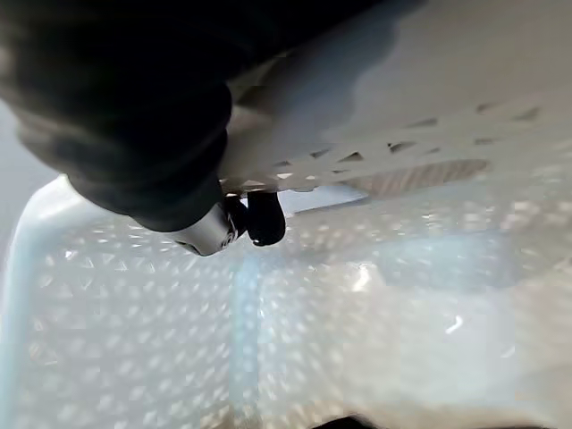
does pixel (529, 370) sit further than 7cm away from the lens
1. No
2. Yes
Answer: 2
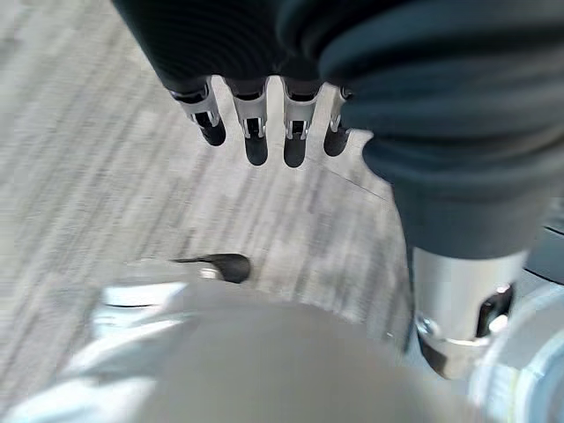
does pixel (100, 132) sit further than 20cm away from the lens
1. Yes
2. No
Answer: 1
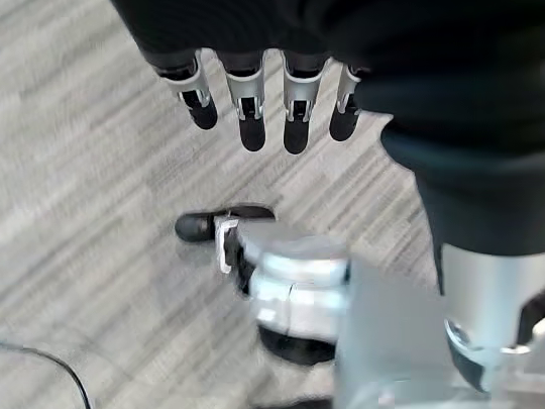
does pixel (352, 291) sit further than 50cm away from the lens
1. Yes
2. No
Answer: 2
